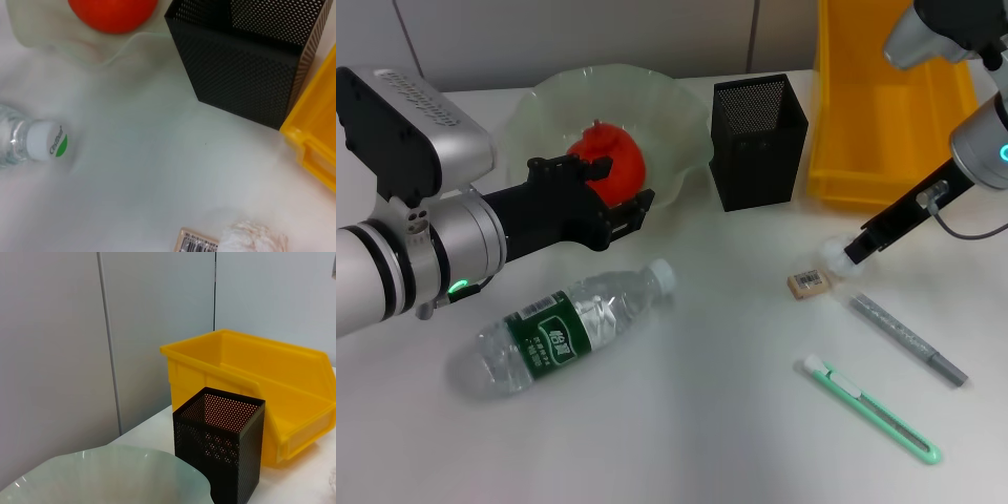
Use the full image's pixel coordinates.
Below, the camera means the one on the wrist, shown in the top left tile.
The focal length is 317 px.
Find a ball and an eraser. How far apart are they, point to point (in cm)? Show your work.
Ball: pixel (255, 236), depth ≈ 22.2 cm
Eraser: pixel (199, 243), depth ≈ 22.6 cm
Difference across the image ≈ 3.9 cm
Depth difference = 22.6 − 22.2 = 0.4 cm
Total distance = √(difference across the image² + depth difference²) = √(3.9² + 0.4²) = 3.9 cm
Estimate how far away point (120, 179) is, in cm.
25.9
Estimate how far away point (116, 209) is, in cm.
25.2
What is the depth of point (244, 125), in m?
0.249
